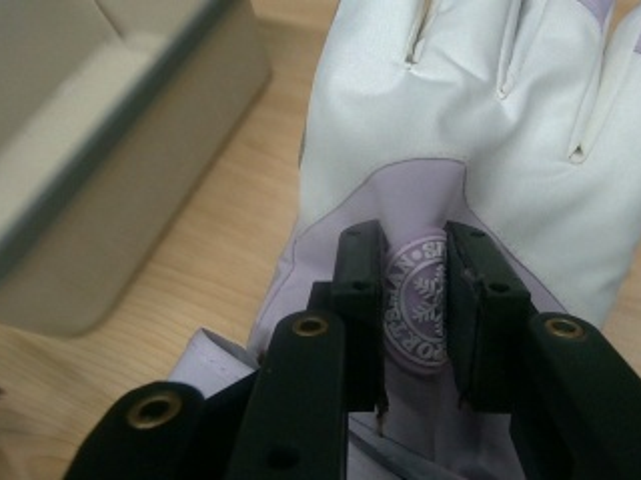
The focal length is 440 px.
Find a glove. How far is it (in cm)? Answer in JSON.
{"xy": [493, 121], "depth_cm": 12.1}
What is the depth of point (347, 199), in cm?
12.4
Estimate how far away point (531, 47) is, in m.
0.129
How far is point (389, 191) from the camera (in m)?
0.112
